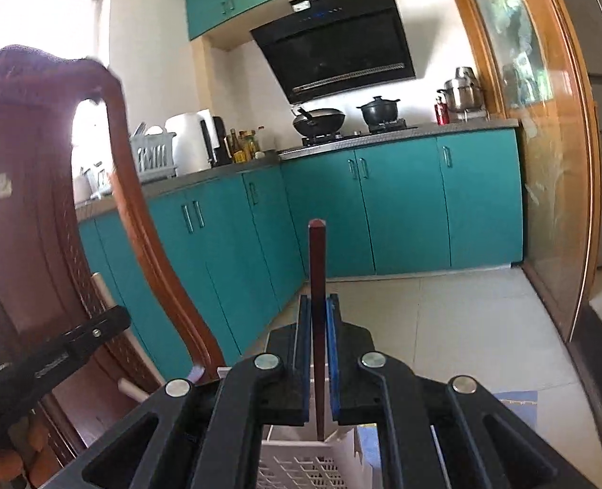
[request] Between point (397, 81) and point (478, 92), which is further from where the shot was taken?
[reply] point (397, 81)
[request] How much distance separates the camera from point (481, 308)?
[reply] 109 centimetres
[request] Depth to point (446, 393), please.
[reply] 7 centimetres
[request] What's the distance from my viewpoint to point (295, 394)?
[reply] 7 centimetres
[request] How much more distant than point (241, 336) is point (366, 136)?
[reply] 18 centimetres
